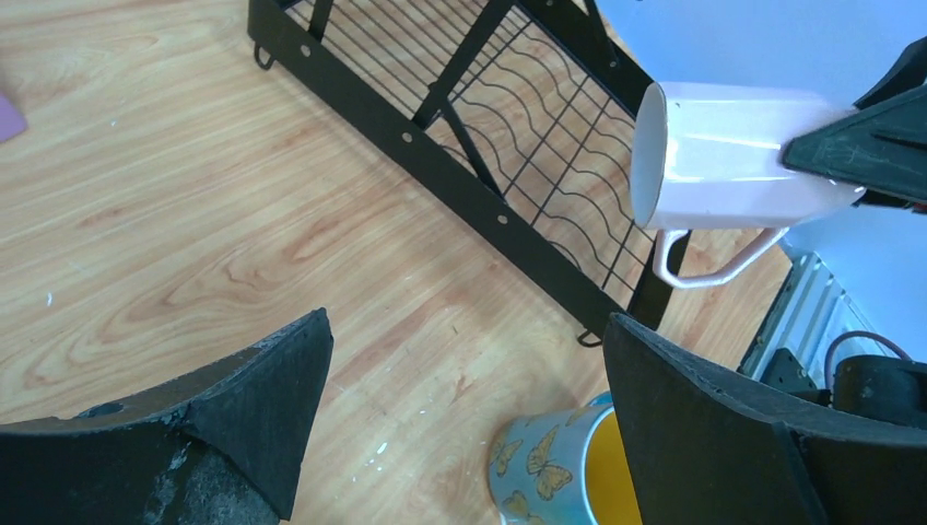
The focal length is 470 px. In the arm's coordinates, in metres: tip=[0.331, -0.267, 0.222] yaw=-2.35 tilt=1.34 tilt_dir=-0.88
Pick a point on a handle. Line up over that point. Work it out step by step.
Handle: at (667, 235)
Spot straight below the gripper: (341, 408)
Offset right in the picture ~ 0.145 m
Offset up in the picture ~ 0.085 m
Picture right, in the arm's axes = (cos(yaw), sin(yaw)) = (cos(-2.35), sin(-2.35)) = (-0.703, -0.711)
Picture up, in the arm's axes = (-sin(yaw), cos(yaw)) = (0.711, -0.703)
Move = offset right * picture right + offset up * picture up = 0.145 * (-0.703, -0.711) + 0.085 * (0.711, -0.703) = (-0.041, -0.163) m
Goal = tip + move = (0.331, -0.267) + (-0.041, -0.163) = (0.290, -0.430) m
Length of the move = sqrt((-0.041)**2 + (-0.163)**2) = 0.168 m
Already lined up (within 0.02 m)? 0.168 >= 0.02, so no
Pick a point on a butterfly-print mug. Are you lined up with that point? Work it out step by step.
Butterfly-print mug: at (558, 464)
Spot straight below the gripper: (341, 408)
Offset right in the picture ~ 0.115 m
Offset up in the picture ~ -0.037 m
Picture right, in the arm's axes = (cos(yaw), sin(yaw)) = (cos(-2.35), sin(-2.35)) = (-0.703, -0.711)
Picture up, in the arm's axes = (-sin(yaw), cos(yaw)) = (0.711, -0.703)
Move = offset right * picture right + offset up * picture up = 0.115 * (-0.703, -0.711) + (-0.037) * (0.711, -0.703) = (-0.107, -0.056) m
Goal = tip + move = (0.331, -0.267) + (-0.107, -0.056) = (0.224, -0.323) m
Length of the move = sqrt((-0.107)**2 + (-0.056)**2) = 0.121 m
Lined up (within 0.02 m)? 0.121 >= 0.02, so no
